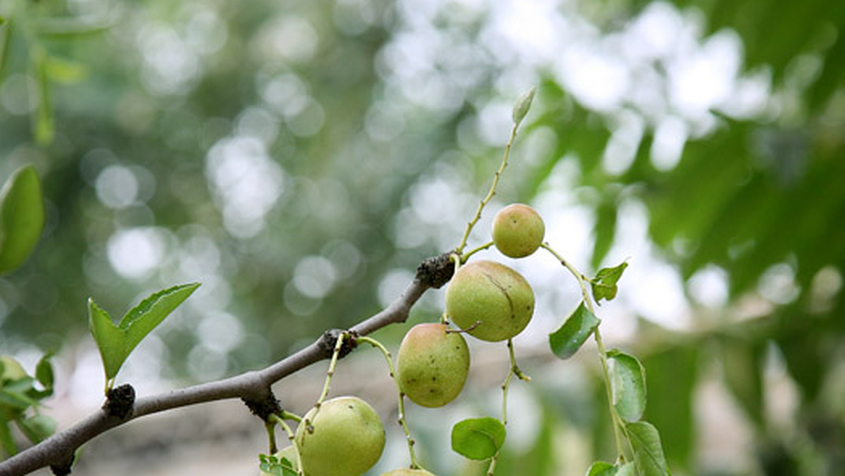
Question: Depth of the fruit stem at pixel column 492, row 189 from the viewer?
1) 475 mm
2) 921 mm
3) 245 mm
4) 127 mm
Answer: 1)

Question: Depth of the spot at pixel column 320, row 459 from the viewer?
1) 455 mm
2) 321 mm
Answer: 1)

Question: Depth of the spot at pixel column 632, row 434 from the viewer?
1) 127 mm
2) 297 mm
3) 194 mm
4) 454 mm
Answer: 4)

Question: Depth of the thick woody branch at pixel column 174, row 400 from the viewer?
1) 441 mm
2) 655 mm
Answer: 1)

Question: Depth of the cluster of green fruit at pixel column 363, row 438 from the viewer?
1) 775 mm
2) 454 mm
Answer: 2)

